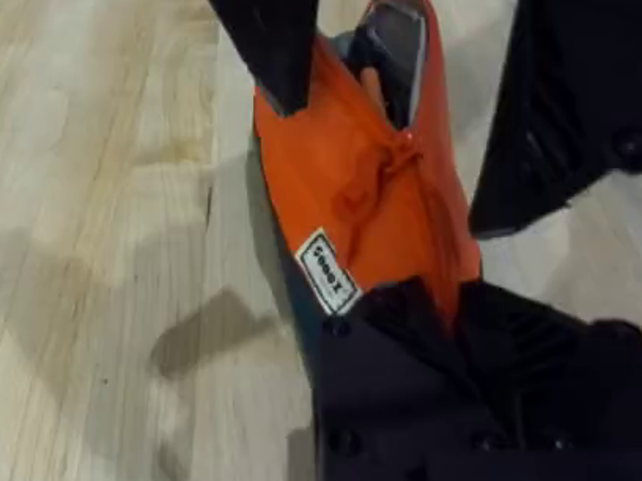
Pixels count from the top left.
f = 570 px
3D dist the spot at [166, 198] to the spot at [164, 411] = 12.2 cm
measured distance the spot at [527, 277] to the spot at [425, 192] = 11.7 cm
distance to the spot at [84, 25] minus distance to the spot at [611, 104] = 28.8 cm
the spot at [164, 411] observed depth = 24.2 cm
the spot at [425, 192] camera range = 20.4 cm
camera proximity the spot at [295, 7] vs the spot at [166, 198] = the spot at [295, 7]
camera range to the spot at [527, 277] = 29.3 cm
